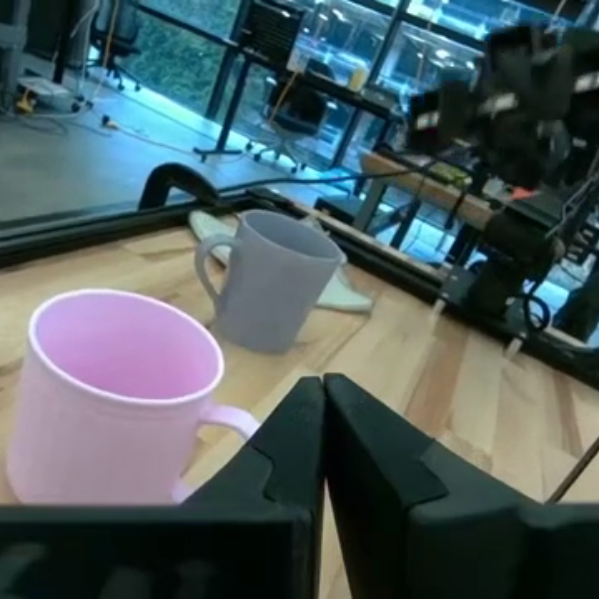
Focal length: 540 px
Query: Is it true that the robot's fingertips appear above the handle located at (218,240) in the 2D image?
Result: No.
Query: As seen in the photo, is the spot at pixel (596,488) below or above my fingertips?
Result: In the photo, the spot at pixel (596,488) is below the fingertips.
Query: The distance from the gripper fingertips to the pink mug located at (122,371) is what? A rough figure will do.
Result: 19 centimeters away.
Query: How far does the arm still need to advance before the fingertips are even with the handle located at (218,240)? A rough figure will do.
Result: 33 centimeters forward.
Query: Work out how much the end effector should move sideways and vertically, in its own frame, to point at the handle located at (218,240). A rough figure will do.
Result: Aligning the claw with the handle located at (218,240) in the end effector's frame takes 5 centimeters to the left and 4 centimeters down.
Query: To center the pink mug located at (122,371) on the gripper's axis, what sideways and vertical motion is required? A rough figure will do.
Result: Shift 9 centimeters to the left and 7 centimeters down.
